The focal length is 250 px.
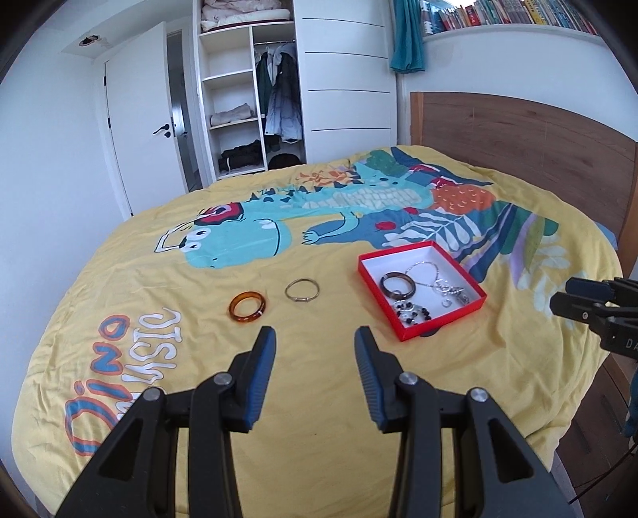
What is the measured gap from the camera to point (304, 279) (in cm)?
53.0

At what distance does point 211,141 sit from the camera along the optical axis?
1.40 meters

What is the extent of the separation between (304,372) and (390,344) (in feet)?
0.48

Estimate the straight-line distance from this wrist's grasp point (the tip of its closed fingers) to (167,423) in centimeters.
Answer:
8.9

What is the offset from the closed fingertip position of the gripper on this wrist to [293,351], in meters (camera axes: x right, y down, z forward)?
(-0.036, 0.100, 0.252)

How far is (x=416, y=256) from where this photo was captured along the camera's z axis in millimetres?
549

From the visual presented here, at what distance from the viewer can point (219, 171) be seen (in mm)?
1598

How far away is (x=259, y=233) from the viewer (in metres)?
0.71

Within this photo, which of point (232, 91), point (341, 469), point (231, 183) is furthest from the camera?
point (232, 91)

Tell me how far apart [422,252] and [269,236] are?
41.9 cm

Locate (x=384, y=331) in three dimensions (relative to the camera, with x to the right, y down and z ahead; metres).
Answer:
(0.117, 0.106, 0.396)

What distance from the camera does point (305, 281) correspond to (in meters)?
0.53

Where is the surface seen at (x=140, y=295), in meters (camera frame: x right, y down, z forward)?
(-0.442, 0.067, 0.500)

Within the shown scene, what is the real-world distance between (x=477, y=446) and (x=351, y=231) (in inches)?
25.50

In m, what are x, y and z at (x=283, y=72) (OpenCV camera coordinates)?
(-0.221, -1.339, 1.263)

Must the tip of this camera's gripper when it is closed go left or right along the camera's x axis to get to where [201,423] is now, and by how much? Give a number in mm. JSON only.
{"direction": "left", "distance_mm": 33}

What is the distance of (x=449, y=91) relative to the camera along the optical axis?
95.9cm

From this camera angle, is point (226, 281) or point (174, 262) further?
point (174, 262)

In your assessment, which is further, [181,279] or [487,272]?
[181,279]

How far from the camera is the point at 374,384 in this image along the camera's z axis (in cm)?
7.9

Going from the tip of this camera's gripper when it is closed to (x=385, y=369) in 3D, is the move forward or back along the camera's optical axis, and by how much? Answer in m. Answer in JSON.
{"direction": "back", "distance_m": 0.046}

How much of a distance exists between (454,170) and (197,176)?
1.91m

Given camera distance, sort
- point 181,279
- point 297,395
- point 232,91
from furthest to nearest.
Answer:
1. point 232,91
2. point 181,279
3. point 297,395

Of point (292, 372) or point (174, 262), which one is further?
point (174, 262)

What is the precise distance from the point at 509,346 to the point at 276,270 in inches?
20.10

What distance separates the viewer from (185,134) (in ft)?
5.53

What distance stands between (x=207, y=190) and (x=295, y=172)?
1.568 feet
